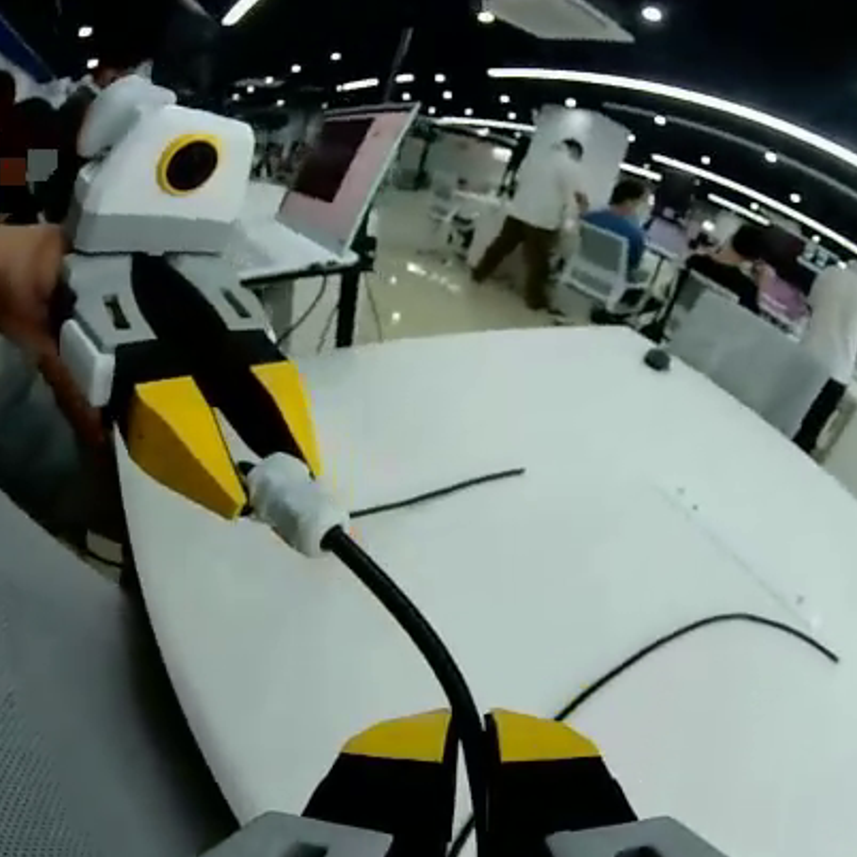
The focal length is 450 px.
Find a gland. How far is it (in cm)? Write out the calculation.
Location: (293, 504)
Opposite edges: (270, 527), (317, 480)
Span in the image = √((317 - 270)² + (527 - 480)²) = 66 px
Physical span ≈ 1.7 cm
Depth = focal length × physical span / span in the image = 450 × 1.7 / 66 = 11.6 cm
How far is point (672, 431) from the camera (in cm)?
71.7
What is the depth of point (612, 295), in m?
2.622
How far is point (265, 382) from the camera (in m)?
0.131
